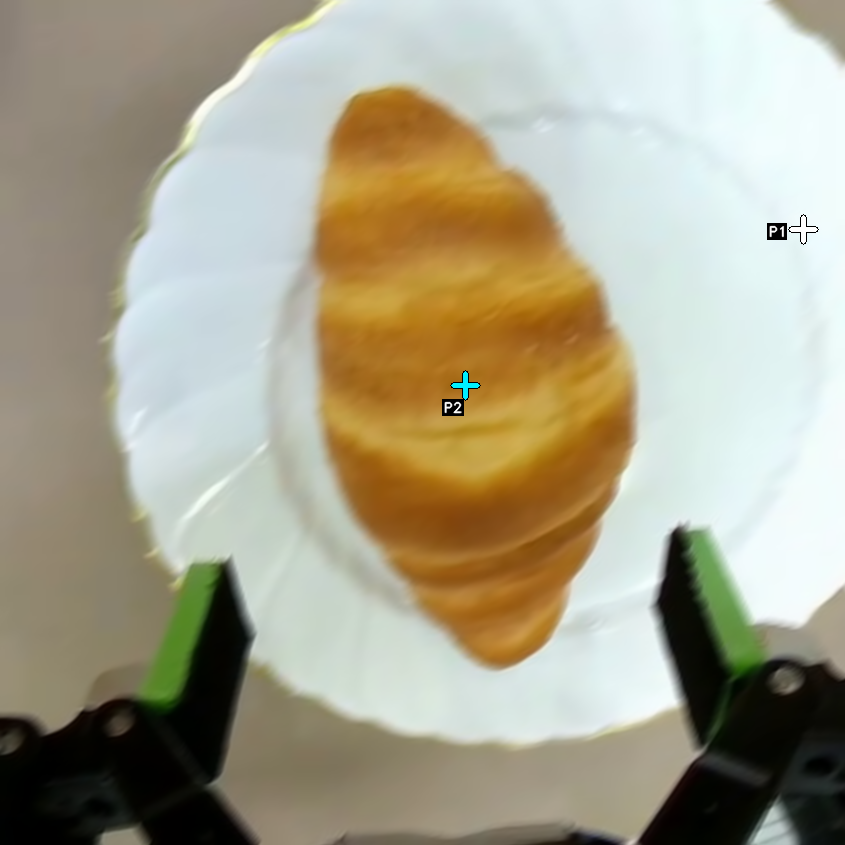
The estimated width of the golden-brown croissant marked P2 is 2.6 inches.
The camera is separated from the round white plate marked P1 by 6.5 inches.
